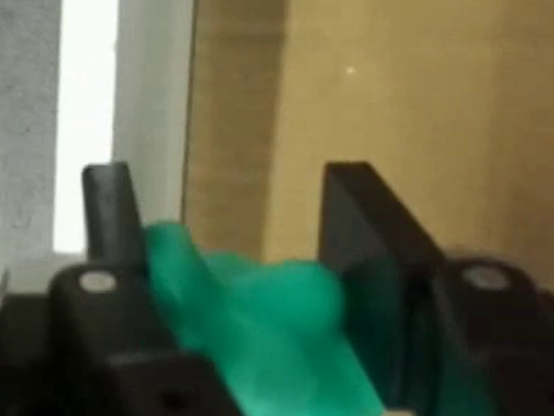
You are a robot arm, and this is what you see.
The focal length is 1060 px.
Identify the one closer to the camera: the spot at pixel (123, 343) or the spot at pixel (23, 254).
Between the spot at pixel (123, 343) and the spot at pixel (23, 254), the one that comes first in depth is the spot at pixel (123, 343).
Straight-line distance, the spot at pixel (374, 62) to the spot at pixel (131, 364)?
The spot at pixel (131, 364) lies at a distance from the spot at pixel (374, 62) of about 19.4 cm.
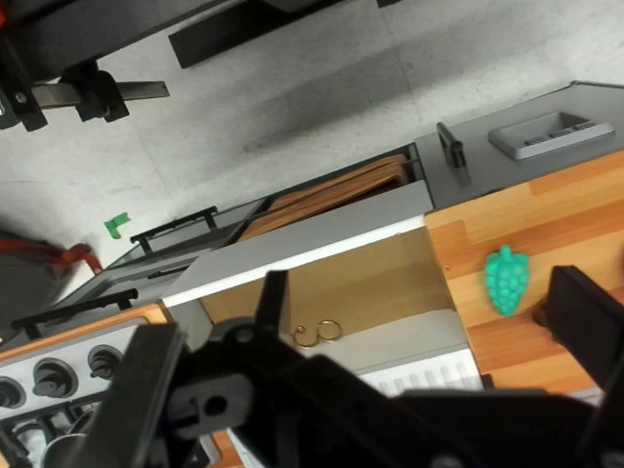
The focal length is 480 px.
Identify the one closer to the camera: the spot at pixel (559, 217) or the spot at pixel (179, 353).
Between the spot at pixel (559, 217) and the spot at pixel (179, 353), the one that comes first in depth is the spot at pixel (179, 353).
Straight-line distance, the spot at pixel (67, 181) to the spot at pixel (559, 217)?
The spot at pixel (559, 217) lies at a distance from the spot at pixel (67, 181) of about 111.5 cm.
